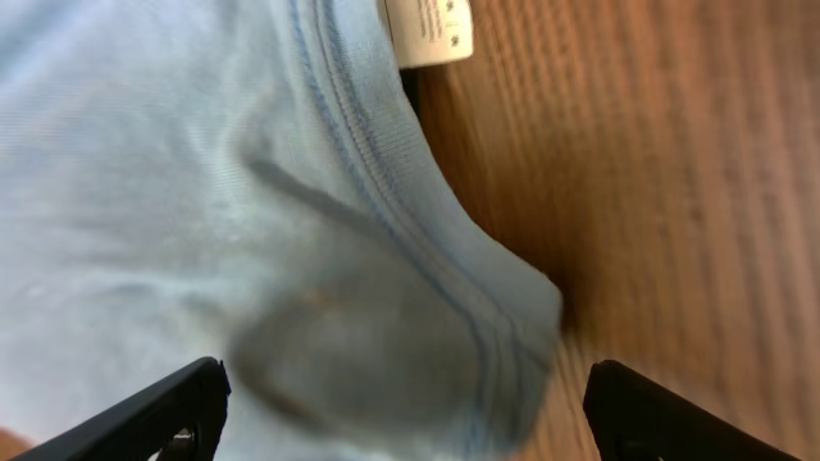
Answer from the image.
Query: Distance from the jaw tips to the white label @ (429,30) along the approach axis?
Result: 1.8 inches
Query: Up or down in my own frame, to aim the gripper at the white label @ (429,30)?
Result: Up
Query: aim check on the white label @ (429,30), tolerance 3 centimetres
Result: No
